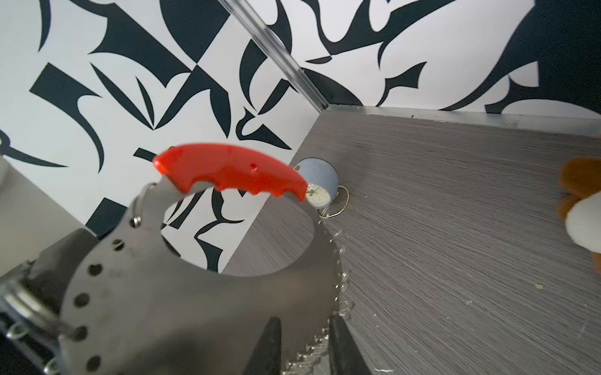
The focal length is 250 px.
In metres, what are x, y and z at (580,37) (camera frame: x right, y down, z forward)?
(0.275, -0.138, 0.237)

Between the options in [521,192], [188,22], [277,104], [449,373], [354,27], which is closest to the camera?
[449,373]

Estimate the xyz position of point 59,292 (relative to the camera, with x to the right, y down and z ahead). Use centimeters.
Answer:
(-7.6, 3.1, 8.0)

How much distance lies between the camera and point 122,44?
0.475 m

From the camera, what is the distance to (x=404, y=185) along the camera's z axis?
1.282ft

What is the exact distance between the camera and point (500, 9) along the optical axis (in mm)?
261

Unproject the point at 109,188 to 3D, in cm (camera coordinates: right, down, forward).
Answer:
(-40.0, 0.1, 52.7)

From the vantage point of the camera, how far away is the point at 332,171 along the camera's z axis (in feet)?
1.410

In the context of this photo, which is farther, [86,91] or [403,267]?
[86,91]

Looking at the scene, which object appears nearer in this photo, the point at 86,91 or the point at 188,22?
the point at 86,91

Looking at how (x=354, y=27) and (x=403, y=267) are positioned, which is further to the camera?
(x=354, y=27)

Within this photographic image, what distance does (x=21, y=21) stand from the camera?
1.330ft

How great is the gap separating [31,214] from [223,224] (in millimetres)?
552

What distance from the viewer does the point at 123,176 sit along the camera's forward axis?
534 mm

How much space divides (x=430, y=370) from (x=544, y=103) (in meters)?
0.335

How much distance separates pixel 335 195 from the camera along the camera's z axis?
0.443m

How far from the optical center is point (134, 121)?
51.7 centimetres

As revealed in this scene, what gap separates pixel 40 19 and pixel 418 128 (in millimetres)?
653

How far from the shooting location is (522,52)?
0.917ft

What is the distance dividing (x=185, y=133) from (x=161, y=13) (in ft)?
0.722

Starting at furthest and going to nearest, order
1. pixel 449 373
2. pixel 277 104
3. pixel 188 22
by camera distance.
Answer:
pixel 277 104 > pixel 188 22 > pixel 449 373

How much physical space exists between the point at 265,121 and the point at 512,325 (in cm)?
59.6

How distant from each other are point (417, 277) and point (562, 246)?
0.143 m
